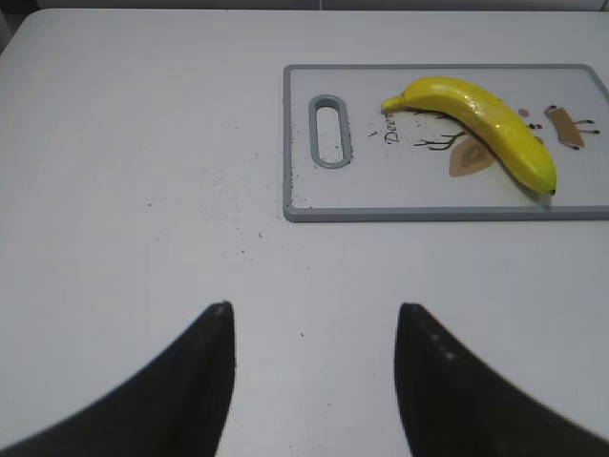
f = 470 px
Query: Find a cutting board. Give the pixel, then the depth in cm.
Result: (304, 203), 42.6 cm
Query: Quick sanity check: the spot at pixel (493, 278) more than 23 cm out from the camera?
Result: yep
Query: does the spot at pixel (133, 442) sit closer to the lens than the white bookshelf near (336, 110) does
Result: not in the image
